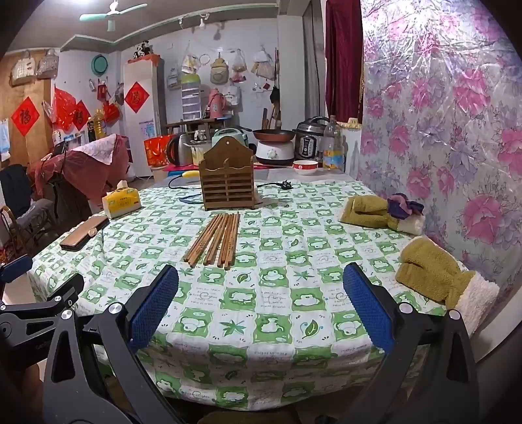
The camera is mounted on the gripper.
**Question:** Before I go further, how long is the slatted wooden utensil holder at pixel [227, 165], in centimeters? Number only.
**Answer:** 20.2

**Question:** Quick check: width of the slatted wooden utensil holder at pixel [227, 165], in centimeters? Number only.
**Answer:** 14.4

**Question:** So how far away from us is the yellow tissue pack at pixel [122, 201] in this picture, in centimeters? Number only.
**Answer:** 51.5

